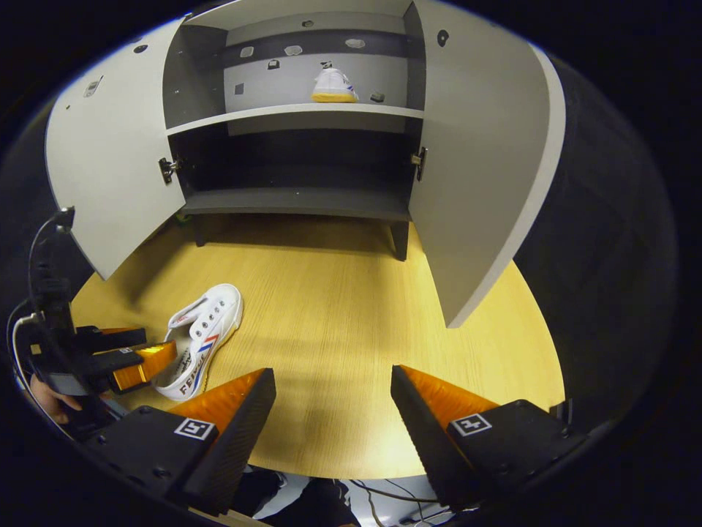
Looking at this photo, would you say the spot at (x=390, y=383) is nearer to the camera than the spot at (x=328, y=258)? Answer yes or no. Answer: Yes.
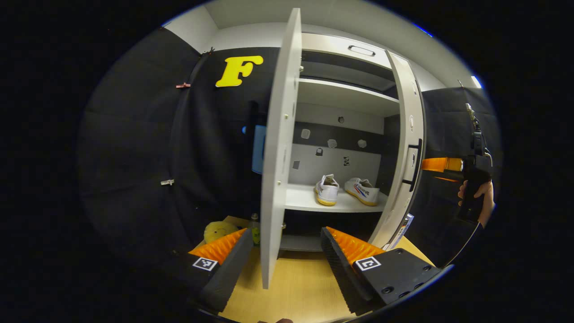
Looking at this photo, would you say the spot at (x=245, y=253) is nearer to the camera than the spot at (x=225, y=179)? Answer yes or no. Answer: Yes.
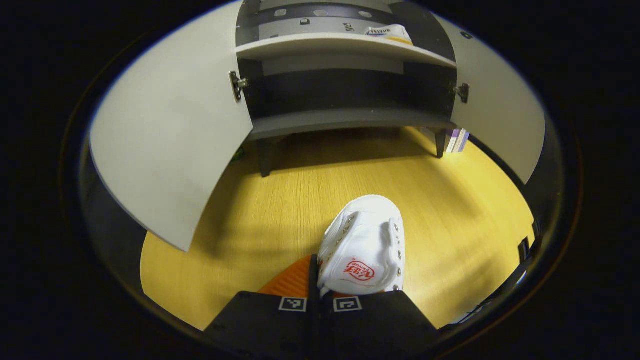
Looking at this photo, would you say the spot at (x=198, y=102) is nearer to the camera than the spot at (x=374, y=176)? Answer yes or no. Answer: Yes.
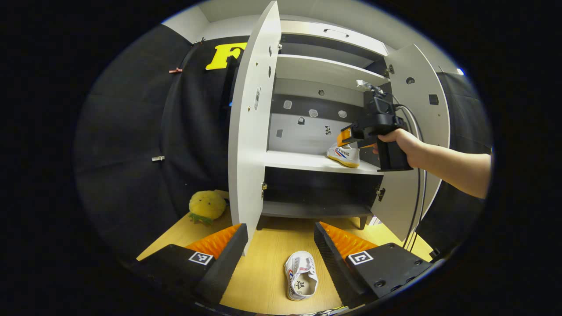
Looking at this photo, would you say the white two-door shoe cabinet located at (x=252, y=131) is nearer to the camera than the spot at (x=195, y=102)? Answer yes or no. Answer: Yes.
